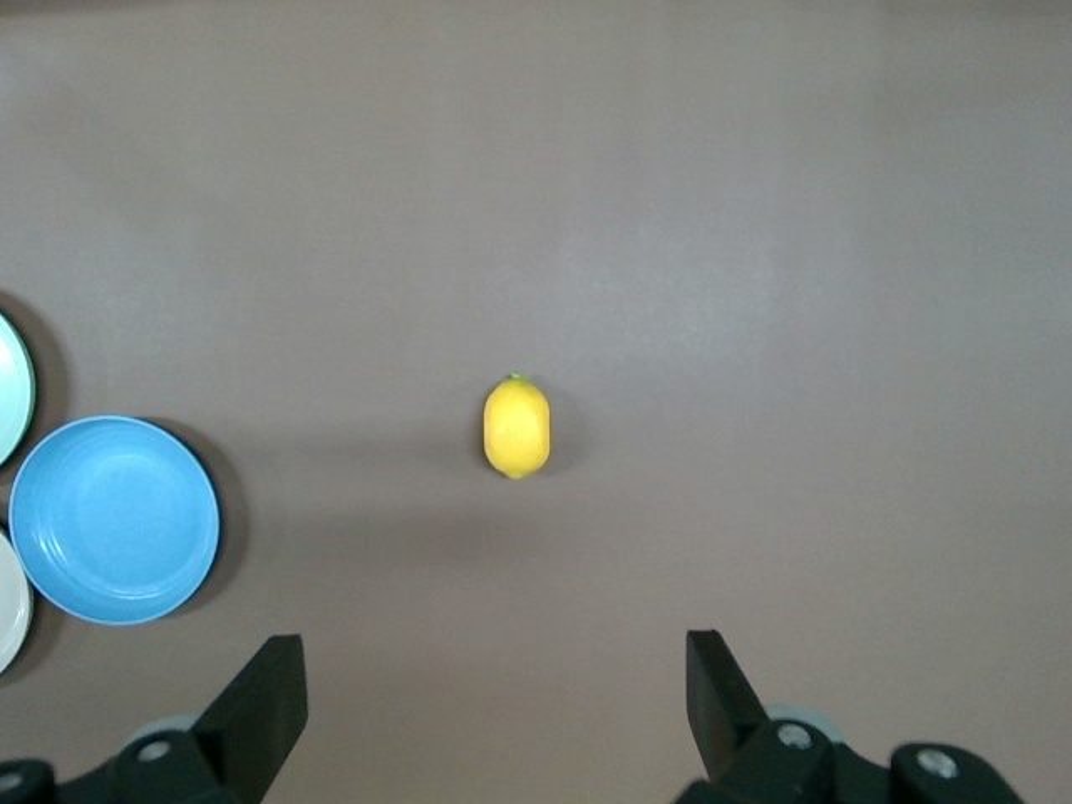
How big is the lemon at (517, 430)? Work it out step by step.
Real size ≈ 8.9 cm
Opposite edges: (517, 374), (517, 478)
Size in pixels = 478 − 374 = 104 px
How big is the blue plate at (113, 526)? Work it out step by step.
Real size ≈ 19.6 cm
Opposite edges: (38, 445), (188, 595)
Size in pixels = √((188 − 38)² + (595 − 445)²) = 212 px
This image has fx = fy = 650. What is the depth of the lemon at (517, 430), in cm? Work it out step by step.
Depth = focal length × real size / size in pixels = 650 × 8.9 / 104 = 55.6 cm
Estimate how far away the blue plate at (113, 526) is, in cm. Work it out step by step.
Depth = focal length × real size / size in pixels = 650 × 19.6 / 212 = 60.1 cm
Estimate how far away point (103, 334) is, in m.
0.608
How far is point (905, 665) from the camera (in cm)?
59.5
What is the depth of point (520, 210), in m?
0.588
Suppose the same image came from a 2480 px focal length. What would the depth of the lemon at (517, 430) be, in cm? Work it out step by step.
Depth = focal length × real size / size in pixels = 2480 × 8.9 / 104 = 212.2 cm
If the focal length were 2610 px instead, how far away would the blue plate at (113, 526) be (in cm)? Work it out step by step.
Depth = focal length × real size / size in pixels = 2610 × 19.6 / 212 = 241.3 cm
